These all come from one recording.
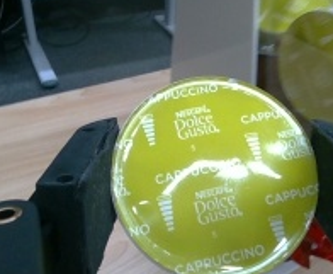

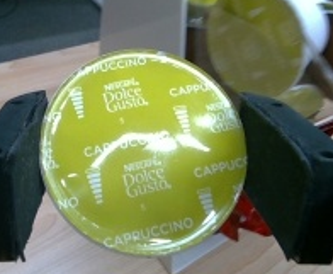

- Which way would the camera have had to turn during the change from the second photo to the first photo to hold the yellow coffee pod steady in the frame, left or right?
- right
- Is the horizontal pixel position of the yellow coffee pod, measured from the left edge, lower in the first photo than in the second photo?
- no
